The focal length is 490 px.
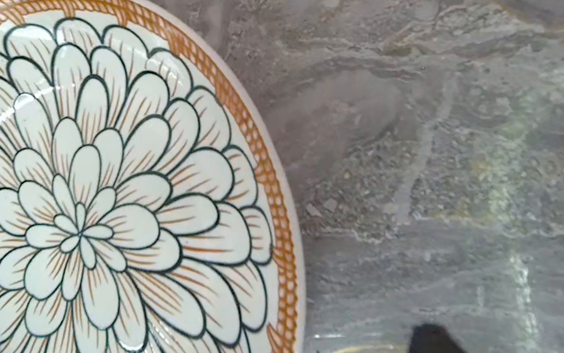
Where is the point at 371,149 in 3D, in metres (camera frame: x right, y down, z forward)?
(0.033, -0.011, 0.194)

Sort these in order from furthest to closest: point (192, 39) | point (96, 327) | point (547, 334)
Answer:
point (96, 327)
point (547, 334)
point (192, 39)

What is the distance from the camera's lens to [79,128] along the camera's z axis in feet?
0.679

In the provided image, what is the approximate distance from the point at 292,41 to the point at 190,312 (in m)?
0.109

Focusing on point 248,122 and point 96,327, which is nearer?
point 248,122

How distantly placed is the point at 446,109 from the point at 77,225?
157 millimetres

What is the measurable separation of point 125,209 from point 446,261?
0.408ft

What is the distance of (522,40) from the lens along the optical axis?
18.3 centimetres

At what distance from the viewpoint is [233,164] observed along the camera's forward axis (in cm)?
18.4

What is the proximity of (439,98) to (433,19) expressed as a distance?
0.091ft

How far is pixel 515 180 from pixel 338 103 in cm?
6.4

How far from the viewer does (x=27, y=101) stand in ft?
0.685

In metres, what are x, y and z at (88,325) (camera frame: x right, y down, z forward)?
(-0.084, 0.059, 0.213)

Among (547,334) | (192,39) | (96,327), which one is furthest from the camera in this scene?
(96,327)

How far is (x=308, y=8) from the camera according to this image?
193mm

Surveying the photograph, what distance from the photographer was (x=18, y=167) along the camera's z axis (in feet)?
0.704

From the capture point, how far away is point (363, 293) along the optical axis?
19.9 centimetres

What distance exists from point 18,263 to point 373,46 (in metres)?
0.180

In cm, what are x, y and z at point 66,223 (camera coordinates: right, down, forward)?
(-9.6, 1.9, 21.2)

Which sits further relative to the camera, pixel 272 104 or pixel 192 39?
pixel 272 104

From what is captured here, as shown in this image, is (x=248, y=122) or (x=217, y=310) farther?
(x=217, y=310)

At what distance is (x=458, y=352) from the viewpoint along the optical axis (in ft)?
0.315

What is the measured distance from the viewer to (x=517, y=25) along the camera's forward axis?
18.3 cm
